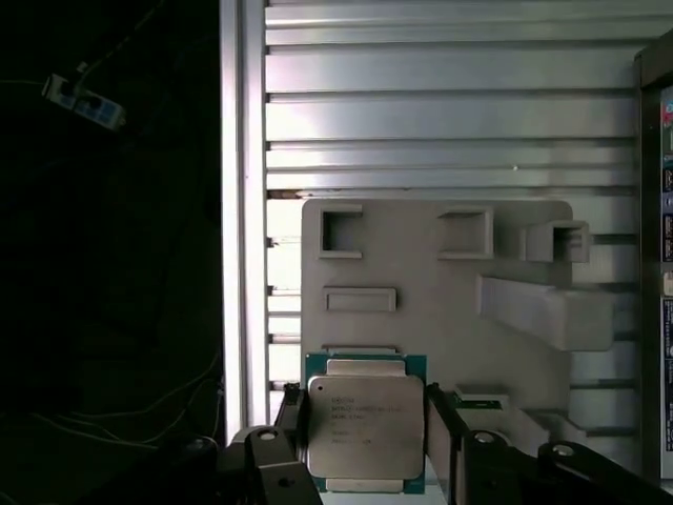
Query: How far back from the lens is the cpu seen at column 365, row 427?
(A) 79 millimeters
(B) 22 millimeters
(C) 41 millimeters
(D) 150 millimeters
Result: D
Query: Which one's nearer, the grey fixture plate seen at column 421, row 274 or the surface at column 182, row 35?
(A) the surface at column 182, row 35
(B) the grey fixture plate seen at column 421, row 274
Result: B
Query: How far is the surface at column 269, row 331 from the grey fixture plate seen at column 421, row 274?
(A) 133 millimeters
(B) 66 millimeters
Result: A
